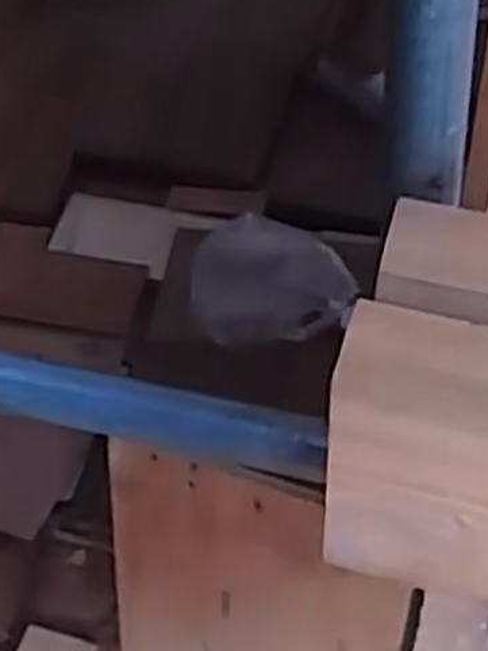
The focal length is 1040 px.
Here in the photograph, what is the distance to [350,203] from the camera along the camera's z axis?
1.633 metres

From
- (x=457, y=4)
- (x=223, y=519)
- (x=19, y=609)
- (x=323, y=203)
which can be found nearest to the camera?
(x=457, y=4)

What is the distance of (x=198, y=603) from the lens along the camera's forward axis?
1.057 m

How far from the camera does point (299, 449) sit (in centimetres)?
75.6

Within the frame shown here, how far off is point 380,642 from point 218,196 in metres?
0.900

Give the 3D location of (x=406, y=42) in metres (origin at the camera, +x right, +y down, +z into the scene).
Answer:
(0.086, -0.150, 0.544)

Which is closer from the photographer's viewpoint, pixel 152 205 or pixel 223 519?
pixel 223 519

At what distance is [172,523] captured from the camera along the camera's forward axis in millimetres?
1023

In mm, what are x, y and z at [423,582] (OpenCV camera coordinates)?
(102, 145, 587)

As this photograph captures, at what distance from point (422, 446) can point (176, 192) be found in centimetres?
129.1

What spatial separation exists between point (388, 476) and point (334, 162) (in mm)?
1221

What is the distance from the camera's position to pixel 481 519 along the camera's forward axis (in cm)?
50.3

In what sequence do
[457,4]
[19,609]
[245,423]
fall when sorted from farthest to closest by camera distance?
[19,609] > [245,423] > [457,4]

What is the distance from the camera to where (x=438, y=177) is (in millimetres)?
605

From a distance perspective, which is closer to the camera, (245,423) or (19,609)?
(245,423)

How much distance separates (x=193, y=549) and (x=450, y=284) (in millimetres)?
614

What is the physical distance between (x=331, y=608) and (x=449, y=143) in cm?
52.8

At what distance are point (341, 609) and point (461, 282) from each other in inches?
21.99

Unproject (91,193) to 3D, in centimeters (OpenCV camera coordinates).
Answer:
(-26.2, -22.7, 178.1)

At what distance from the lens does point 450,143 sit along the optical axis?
58.7 cm

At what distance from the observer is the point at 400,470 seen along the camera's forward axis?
1.596 ft

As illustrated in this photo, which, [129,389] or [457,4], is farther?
[129,389]

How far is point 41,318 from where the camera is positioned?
1597 millimetres
